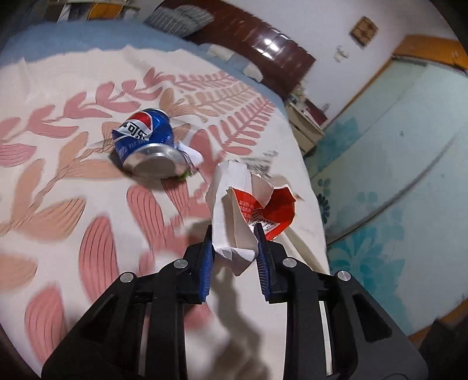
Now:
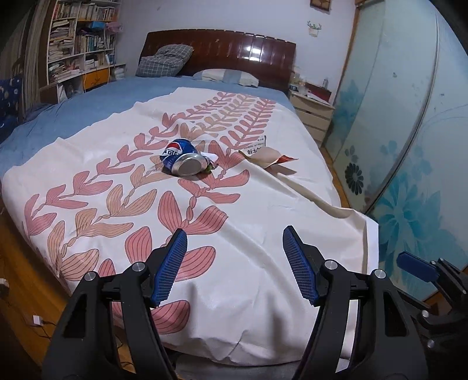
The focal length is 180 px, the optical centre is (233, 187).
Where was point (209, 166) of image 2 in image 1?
[187, 172]
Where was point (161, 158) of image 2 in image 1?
[115, 135]
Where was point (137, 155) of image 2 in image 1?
[90, 112]
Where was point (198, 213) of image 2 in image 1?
hidden
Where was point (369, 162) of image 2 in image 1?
[341, 202]
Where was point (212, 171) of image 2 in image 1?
[187, 180]
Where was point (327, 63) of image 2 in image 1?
[336, 91]
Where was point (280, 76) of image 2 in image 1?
[285, 82]
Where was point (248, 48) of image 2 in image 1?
[267, 42]
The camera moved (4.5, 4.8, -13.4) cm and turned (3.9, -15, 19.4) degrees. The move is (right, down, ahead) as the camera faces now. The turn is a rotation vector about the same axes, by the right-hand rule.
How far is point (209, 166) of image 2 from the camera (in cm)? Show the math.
In image 1: (187, 172)
Lens distortion: small
Corrected for the turn = (187, 172) rotated by (-3.9, 15, -19.4) degrees = (234, 192)
Shift in y = 192 - 166 = 26 px
Pixels from centre = 192 - 187 = 5 px
Depth = (focal length × move down - pixels from centre × move ahead) / shift = (180 × 4.8 - 5 × (-13.4)) / 26 = (864 - (-67)) / 26 = 931 / 26 = 35.8 cm
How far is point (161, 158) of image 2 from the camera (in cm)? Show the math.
In image 1: (115, 135)
Lens distortion: too large to triangulate
Depth ≈ 32.1 cm
